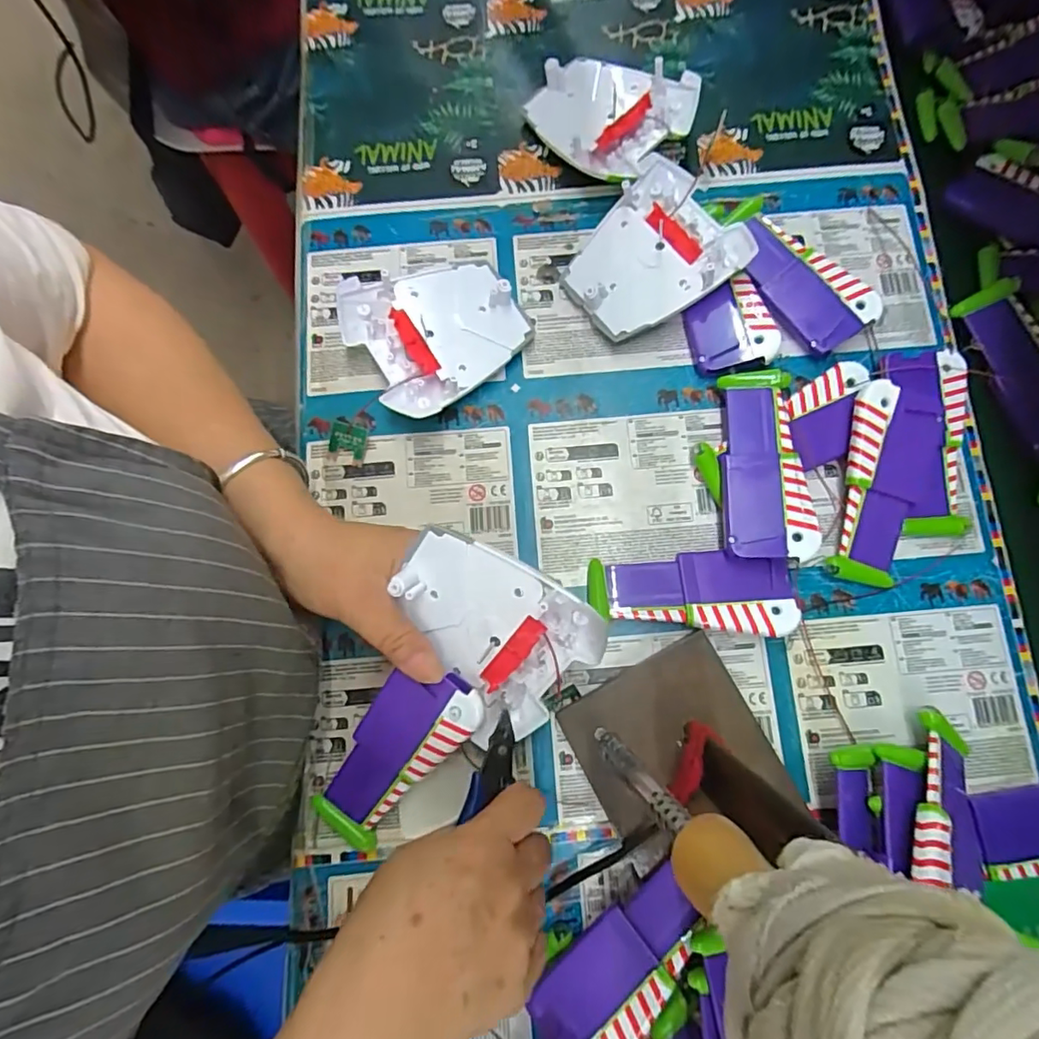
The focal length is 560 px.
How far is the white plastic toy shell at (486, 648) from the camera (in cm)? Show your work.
Opposite edges: (390, 581), (546, 720)
Real size ≈ 11.2 cm
Size in the image = √((546 - 390)² + (720 - 581)²) = 209 px
Depth = focal length × real size / size in the image = 560 × 11.2 / 209 = 30.0 cm
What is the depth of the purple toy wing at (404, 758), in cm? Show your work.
Opposite edges: (458, 676), (328, 825)
Real size ≈ 10.8 cm
Size in the image = √((458 - 328)² + (825 - 676)²) = 198 px
Depth = focal length × real size / size in the image = 560 × 10.8 / 198 = 30.5 cm
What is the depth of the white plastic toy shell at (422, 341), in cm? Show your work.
Opposite edges: (340, 333), (532, 333)
Real size ≈ 12.6 cm
Size in the image = 532 - 340 = 192 px
Depth = focal length × real size / size in the image = 560 × 12.6 / 192 = 36.8 cm
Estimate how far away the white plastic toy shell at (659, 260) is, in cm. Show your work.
Opposite edges: (693, 178), (576, 305)
Real size ≈ 11.7 cm
Size in the image = √((693 - 576)² + (305 - 178)²) = 173 px
Depth = focal length × real size / size in the image = 560 × 11.7 / 173 = 37.9 cm
